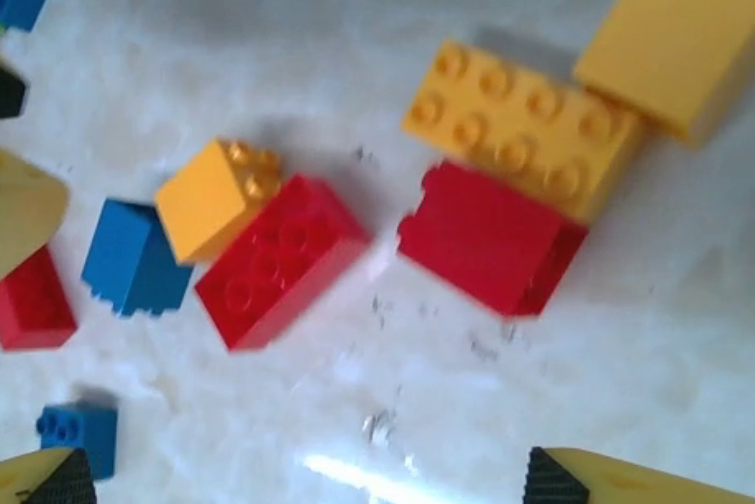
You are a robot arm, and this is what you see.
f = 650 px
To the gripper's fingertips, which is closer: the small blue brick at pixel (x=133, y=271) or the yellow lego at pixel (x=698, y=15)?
The yellow lego.
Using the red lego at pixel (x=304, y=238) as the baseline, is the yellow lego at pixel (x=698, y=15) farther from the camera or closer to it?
Closer.
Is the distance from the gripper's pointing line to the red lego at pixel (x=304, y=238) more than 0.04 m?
No.
